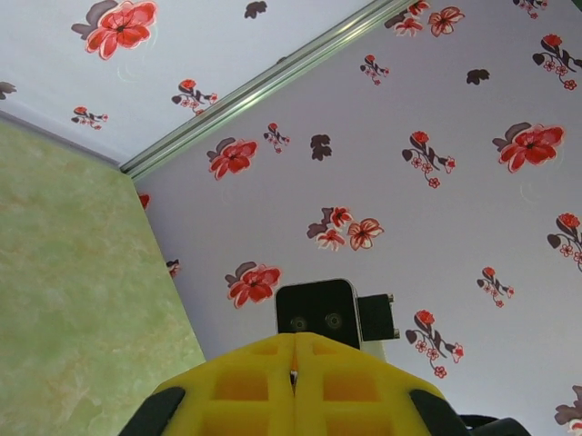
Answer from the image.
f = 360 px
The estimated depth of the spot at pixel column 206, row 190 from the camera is 30.8 inches.
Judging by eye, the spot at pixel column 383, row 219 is 27.1 inches from the camera.
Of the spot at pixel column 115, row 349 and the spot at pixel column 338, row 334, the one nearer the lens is the spot at pixel column 338, row 334.
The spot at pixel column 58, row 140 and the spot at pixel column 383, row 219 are 23.9 inches apart.
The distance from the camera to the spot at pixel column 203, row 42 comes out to 24.3 inches.
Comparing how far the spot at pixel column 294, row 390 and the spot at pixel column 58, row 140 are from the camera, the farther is the spot at pixel column 58, row 140.
